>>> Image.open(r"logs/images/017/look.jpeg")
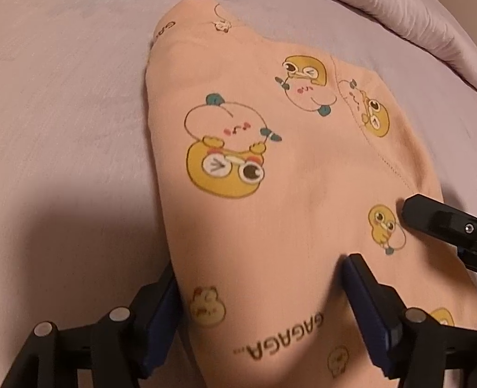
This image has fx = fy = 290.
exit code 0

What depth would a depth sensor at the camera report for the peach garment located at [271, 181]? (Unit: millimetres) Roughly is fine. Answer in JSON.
{"result_mm": 111}

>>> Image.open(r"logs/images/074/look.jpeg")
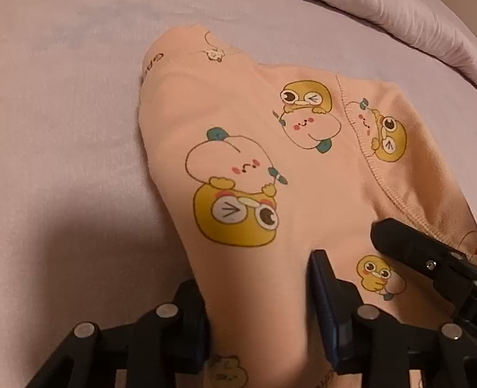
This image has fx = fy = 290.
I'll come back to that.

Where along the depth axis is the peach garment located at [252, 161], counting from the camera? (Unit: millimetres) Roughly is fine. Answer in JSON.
{"result_mm": 111}

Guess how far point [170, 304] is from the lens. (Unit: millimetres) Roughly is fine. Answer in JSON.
{"result_mm": 84}

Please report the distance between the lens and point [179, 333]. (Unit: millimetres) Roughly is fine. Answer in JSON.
{"result_mm": 76}

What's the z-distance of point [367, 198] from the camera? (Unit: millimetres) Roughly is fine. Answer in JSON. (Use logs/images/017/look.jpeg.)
{"result_mm": 134}

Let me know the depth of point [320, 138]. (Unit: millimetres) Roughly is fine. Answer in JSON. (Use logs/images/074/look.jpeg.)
{"result_mm": 156}

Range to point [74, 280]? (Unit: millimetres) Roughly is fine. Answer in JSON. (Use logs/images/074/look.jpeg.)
{"result_mm": 92}

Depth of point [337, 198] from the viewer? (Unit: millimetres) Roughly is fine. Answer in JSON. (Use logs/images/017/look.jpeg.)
{"result_mm": 124}

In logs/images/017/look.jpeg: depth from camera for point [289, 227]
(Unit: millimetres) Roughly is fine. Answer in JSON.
{"result_mm": 105}

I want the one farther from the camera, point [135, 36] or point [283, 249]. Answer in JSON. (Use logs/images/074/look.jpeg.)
{"result": "point [135, 36]"}

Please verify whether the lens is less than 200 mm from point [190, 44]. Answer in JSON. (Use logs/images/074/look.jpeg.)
{"result": true}

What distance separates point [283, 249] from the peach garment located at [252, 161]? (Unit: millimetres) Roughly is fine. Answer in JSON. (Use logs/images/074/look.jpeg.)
{"result_mm": 37}

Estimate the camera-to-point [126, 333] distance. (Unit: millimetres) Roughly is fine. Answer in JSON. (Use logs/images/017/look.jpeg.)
{"result_mm": 70}

